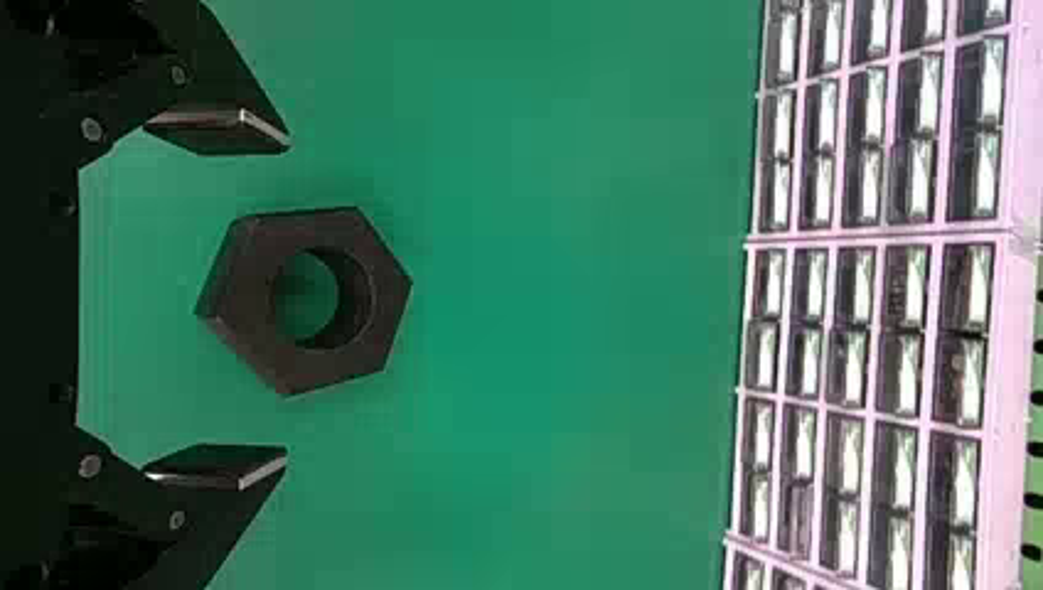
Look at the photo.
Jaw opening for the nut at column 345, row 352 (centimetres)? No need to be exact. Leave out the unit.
10
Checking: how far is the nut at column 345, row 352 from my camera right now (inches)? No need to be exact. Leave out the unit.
10
